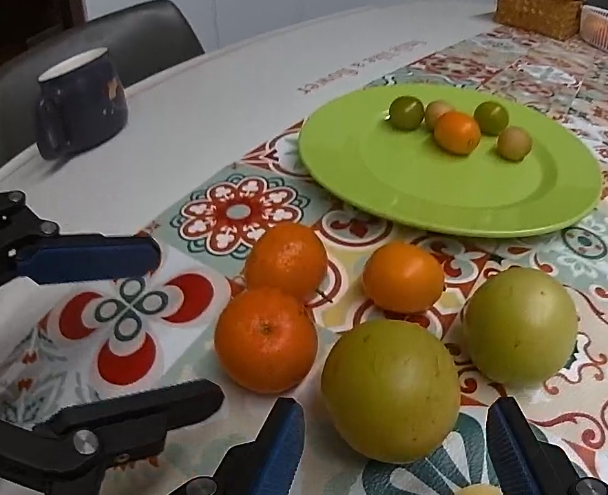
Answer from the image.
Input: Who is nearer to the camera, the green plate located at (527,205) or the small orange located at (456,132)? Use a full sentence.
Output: Checking the green plate located at (527,205) against the small orange located at (456,132), the one with less depth is the green plate.
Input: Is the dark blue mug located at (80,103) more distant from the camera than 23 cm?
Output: yes
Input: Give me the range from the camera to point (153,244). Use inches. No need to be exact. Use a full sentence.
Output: Along the camera's viewing axis, point (153,244) is 7 in out.
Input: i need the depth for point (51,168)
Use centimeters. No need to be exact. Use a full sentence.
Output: The camera is separated from point (51,168) by 37 cm.
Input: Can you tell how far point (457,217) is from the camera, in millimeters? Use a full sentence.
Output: Seen from the camera, point (457,217) lies at a depth of 220 mm.
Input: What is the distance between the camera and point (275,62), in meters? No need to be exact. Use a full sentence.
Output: Seen from the camera, point (275,62) lies at a depth of 0.51 m.
